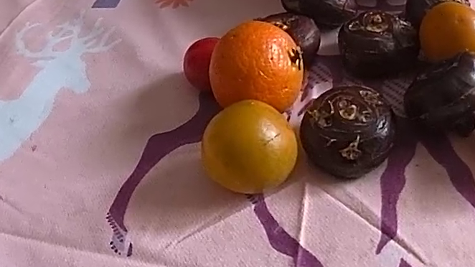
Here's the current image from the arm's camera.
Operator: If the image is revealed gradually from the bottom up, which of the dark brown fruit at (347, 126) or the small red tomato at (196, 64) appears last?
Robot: the small red tomato
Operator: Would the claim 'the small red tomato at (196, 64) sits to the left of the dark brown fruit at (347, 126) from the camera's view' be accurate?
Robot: yes
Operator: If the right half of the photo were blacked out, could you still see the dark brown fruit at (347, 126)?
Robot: no
